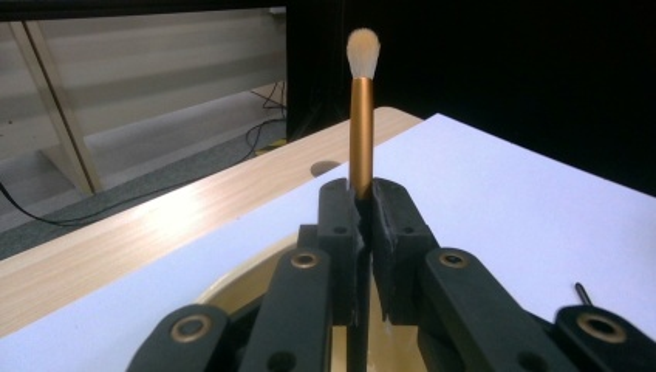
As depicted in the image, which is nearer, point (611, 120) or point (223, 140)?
point (611, 120)

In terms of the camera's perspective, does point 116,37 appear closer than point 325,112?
Yes

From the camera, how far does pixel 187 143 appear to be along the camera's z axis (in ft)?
5.283

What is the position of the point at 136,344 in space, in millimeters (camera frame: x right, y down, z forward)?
(-120, 101, 210)

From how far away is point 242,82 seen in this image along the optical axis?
1.590 m

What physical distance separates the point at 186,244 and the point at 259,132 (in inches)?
60.72

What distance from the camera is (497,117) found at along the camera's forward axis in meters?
0.996

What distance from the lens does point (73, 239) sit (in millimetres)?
300

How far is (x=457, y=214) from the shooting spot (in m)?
0.351

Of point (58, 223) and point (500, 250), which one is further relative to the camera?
point (58, 223)

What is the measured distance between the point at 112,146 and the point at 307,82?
87.9 centimetres

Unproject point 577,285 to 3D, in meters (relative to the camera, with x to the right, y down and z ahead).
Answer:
(0.215, 0.086, 0.285)

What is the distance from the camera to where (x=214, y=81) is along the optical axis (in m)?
1.466

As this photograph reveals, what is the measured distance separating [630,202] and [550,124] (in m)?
0.588

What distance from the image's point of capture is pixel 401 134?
48.9 centimetres

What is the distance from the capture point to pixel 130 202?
4.238 ft

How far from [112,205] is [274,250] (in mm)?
1387

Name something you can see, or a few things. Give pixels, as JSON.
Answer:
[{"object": "copper-handled brush", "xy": [359, 117]}]
